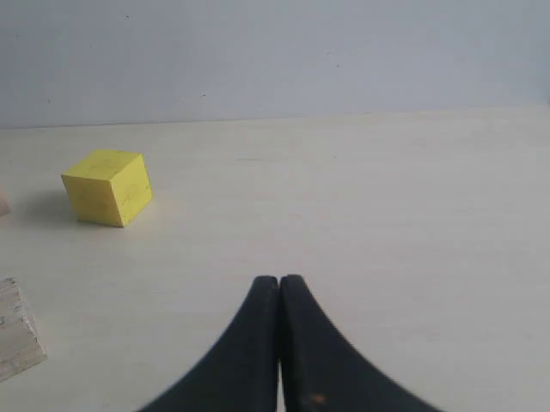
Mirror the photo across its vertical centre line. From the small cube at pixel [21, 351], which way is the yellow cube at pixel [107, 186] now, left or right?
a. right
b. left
b
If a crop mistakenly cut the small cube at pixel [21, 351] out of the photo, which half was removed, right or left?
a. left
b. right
a
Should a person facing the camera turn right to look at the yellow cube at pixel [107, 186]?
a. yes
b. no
a
